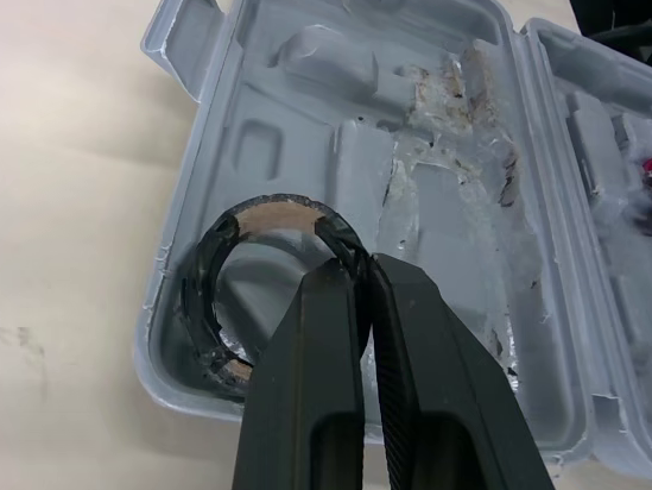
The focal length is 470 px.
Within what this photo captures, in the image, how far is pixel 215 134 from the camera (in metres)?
0.136

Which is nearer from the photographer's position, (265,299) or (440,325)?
(440,325)

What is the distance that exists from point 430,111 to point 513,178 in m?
0.041

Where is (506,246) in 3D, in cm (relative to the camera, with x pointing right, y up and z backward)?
(6.1, -0.1, -16.0)

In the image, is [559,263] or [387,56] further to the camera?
[387,56]

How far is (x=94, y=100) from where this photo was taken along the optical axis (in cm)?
14.0

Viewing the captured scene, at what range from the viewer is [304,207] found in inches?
4.07

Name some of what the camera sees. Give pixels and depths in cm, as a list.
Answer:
- tool case (336, 102): 16.4 cm
- tape roll (203, 294): 9.7 cm

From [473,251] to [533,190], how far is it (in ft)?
0.135

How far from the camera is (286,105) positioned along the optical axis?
157 mm

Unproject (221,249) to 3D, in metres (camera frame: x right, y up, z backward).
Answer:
(-0.023, -0.001, -0.102)

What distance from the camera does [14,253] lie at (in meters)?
0.115

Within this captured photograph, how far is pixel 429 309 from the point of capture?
0.074 meters

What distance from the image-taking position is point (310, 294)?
0.257 feet

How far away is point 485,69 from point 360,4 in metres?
0.060

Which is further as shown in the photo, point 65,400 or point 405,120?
point 405,120

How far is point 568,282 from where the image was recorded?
155 millimetres

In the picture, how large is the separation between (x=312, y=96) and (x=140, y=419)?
0.113 meters
